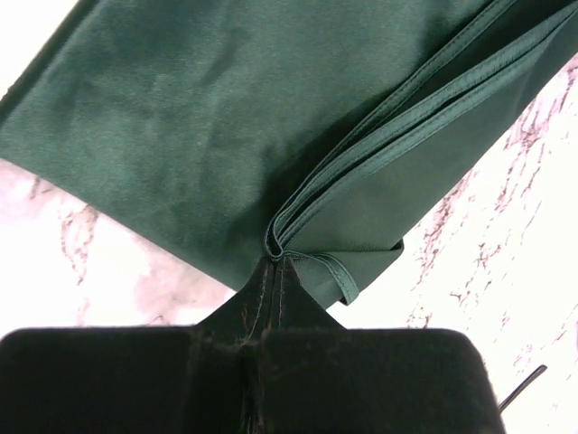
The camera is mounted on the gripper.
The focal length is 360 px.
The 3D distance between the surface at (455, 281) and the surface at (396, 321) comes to 5.2 centimetres.
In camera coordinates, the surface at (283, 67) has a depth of 15.1 centimetres.
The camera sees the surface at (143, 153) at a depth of 14.1 centimetres.
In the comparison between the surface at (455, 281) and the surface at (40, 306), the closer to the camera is the surface at (40, 306).
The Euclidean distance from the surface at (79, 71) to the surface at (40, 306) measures 9.9 centimetres.
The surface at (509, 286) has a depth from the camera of 28.3 centimetres.
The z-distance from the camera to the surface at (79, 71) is 12.1 centimetres.
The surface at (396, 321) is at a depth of 24.4 centimetres.
